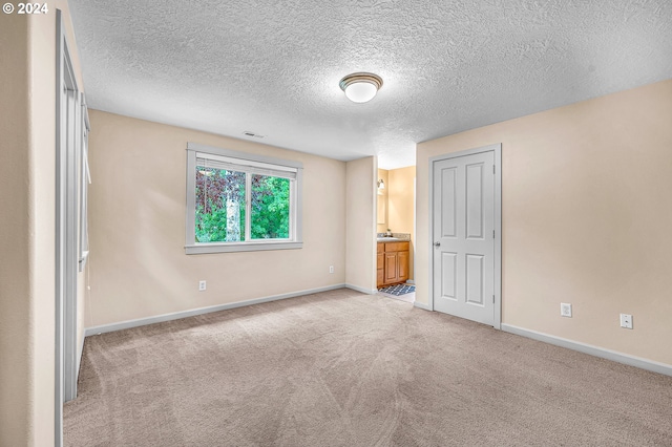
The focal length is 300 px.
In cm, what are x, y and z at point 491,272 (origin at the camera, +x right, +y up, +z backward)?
(181, -57, -351)

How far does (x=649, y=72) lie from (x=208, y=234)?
4650 mm

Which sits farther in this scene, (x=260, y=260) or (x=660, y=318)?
(x=260, y=260)

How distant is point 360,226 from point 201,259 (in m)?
2.62

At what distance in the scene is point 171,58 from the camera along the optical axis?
2.20 metres

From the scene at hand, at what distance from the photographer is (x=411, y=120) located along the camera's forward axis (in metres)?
3.41

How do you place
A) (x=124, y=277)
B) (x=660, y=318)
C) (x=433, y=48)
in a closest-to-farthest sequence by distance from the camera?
1. (x=433, y=48)
2. (x=660, y=318)
3. (x=124, y=277)

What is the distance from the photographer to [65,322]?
1920mm

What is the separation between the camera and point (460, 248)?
3.82 metres

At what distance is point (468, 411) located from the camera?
1.92 meters

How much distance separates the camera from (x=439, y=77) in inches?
95.9

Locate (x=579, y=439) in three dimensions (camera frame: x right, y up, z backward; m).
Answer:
(1.36, -1.21, -1.70)

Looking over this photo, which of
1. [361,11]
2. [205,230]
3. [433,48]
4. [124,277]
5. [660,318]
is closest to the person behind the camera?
[361,11]

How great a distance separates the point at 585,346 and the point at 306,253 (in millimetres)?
3616

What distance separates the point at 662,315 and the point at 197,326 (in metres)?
4.33

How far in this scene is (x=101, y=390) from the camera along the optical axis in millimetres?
2141

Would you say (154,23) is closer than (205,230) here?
Yes

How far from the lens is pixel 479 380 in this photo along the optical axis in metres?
2.30

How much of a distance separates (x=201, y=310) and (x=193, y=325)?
424mm

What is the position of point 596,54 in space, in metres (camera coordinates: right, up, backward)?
(1.80, 1.17, -2.09)

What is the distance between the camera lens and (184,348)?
2.85 meters

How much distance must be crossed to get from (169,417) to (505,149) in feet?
12.8
